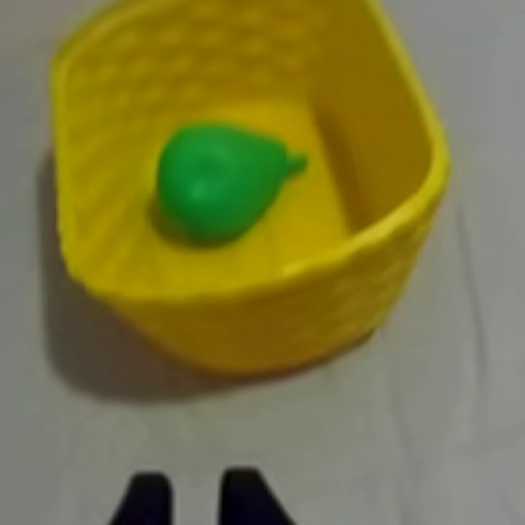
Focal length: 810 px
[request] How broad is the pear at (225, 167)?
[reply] 7.0 centimetres
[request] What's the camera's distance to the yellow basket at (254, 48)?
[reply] 51.2 centimetres
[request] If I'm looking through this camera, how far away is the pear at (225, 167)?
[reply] 46.2 centimetres
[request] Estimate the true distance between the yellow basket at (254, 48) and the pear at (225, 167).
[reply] 10.7 centimetres
